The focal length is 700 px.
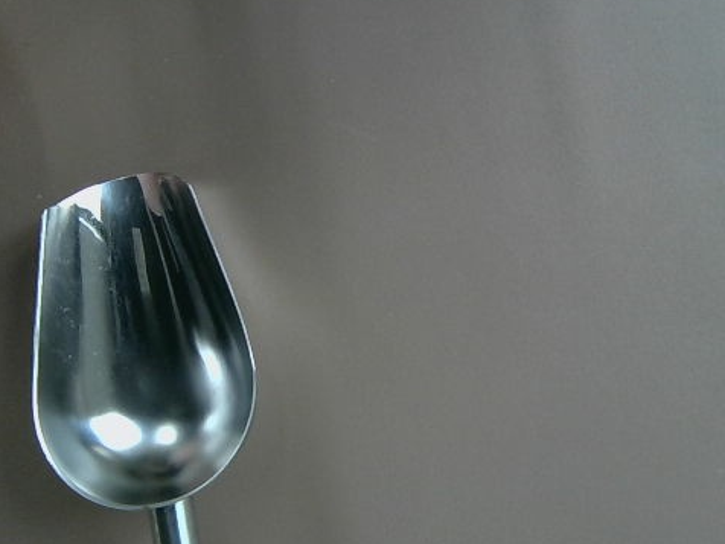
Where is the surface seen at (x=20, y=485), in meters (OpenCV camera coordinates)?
(-0.167, 0.104, 0.351)

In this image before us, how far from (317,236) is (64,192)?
123mm

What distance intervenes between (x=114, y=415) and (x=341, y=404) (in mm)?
102

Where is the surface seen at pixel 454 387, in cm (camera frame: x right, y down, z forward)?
(4.4, 5.5, 33.6)

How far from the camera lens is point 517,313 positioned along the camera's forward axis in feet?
1.090

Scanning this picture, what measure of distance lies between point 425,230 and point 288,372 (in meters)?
0.094

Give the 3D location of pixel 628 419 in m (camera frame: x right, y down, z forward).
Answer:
(0.126, 0.070, 0.332)

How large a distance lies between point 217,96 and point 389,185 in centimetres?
9.2

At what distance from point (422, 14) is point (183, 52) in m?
0.114

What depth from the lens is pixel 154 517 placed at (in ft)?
1.025

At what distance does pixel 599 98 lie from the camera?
324mm

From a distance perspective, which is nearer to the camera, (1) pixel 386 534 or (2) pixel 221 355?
(2) pixel 221 355

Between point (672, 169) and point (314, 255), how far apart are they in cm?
17.3

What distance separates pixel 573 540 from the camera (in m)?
0.337

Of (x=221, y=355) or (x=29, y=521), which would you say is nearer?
(x=221, y=355)

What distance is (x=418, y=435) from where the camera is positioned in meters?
0.338

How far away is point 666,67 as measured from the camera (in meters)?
0.321

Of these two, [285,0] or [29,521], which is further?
[29,521]

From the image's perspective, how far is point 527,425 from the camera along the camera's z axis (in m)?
0.335

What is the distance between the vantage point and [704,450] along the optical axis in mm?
331

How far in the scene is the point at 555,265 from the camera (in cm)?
33.0
